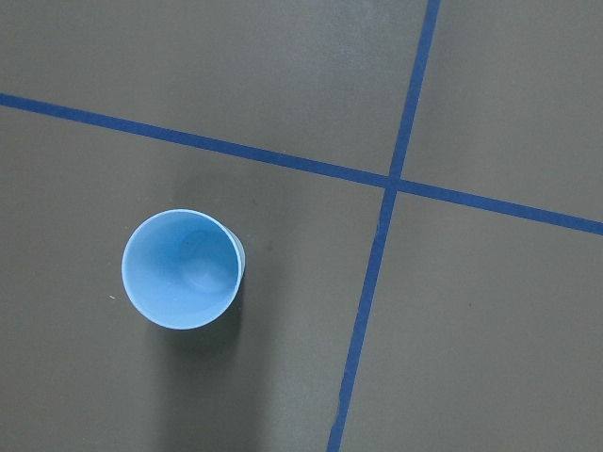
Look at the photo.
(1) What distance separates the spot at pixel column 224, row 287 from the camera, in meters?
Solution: 0.365m.
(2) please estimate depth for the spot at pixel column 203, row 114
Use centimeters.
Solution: 36.7cm.
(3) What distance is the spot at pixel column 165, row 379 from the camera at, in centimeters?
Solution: 36.8cm.
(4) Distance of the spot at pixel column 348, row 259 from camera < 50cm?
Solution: Yes.
